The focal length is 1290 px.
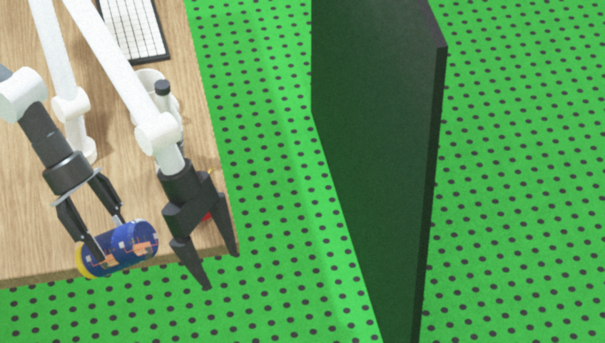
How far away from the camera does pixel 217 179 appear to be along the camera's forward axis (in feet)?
8.412

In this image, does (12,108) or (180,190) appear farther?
(180,190)

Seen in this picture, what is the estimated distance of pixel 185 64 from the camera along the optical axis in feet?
9.238

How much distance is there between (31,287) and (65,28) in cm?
68.8

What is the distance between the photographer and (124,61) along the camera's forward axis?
2.128 meters

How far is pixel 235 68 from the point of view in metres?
3.790

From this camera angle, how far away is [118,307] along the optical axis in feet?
10.334

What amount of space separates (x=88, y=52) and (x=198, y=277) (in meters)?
0.834

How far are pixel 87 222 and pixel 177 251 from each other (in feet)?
1.243

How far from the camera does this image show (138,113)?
6.867 ft

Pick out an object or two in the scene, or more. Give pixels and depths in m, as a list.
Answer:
- keyboard (135, 29): 2.876 m

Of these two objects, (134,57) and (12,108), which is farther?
(134,57)

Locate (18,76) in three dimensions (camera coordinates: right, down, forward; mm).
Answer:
(-419, -140, 1900)

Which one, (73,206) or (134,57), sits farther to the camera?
(134,57)

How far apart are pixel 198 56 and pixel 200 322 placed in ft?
3.291

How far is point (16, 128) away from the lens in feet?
8.767

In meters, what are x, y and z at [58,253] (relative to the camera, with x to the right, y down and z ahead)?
(-0.458, 0.154, 2.426)

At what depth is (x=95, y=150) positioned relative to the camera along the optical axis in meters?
2.589
